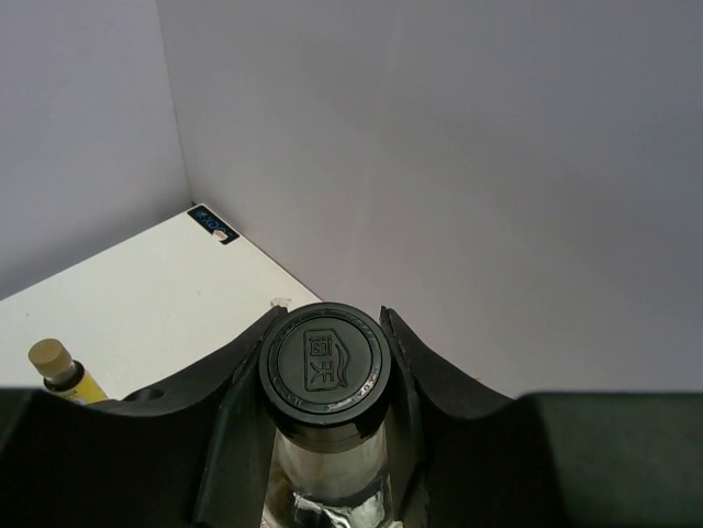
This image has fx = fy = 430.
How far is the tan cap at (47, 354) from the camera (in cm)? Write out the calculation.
Actual size ≈ 3.5 cm
Edge pixels: (39, 342), (61, 373)
Size in the image = √((61 − 39)² + (373 − 342)²) = 38 px
Depth = focal length × actual size ÷ size in the image = 430 × 3.5 ÷ 38 = 39.6 cm
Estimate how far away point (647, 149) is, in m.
0.29
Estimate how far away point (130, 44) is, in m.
0.59
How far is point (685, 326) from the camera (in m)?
0.33
